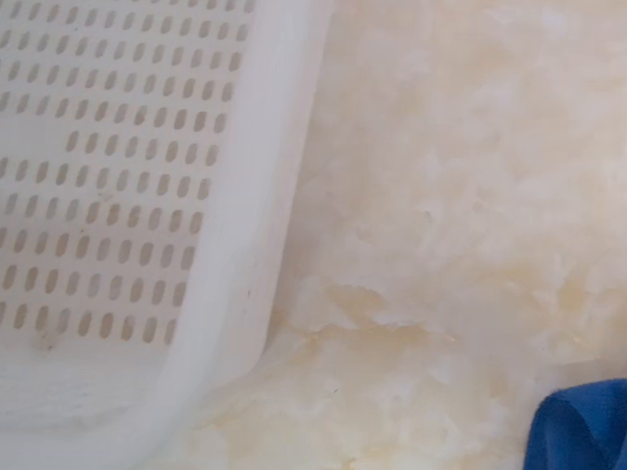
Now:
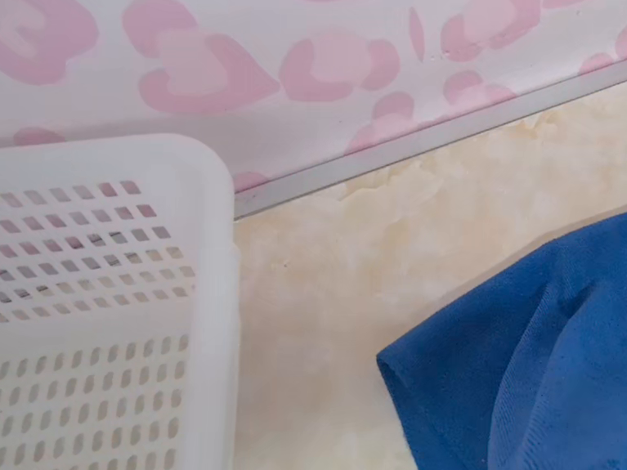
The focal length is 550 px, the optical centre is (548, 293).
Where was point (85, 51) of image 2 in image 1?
out of view
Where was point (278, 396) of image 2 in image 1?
[361, 93]
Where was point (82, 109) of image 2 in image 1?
out of view
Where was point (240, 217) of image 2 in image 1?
out of view
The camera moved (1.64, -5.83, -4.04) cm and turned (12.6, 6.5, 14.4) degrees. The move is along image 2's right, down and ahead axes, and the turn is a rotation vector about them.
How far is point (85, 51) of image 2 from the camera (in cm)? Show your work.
Match in image 1: out of view, so can't triangulate
Depth by eye: about 28.5 cm
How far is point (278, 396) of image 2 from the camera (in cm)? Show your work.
Match in image 1: (361, 93)
Lens distortion: small, but non-square pixels can throw off triangulation
Depth by eye: about 31.4 cm
